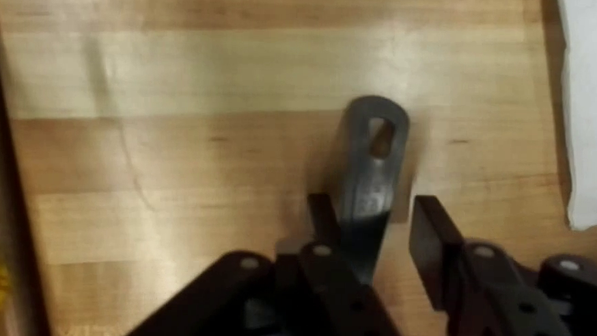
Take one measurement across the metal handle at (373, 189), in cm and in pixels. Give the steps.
Actual span ≈ 1.9 cm
Opposite edges: (337, 183), (394, 193)
Apparent span = sqrt((394 - 337)^2 + (193 - 183)^2) = 58 px
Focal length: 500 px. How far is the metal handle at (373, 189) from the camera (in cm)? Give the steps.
Distance from the camera = focal length * actual span / apparent span = 500 * 1.9 / 58 = 16.4 cm
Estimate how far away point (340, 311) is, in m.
0.096
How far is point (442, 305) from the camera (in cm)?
14.4
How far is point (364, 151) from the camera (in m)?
0.166
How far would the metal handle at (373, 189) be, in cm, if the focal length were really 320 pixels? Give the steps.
Distance from the camera = focal length * actual span / apparent span = 320 * 1.9 / 58 = 10.5 cm
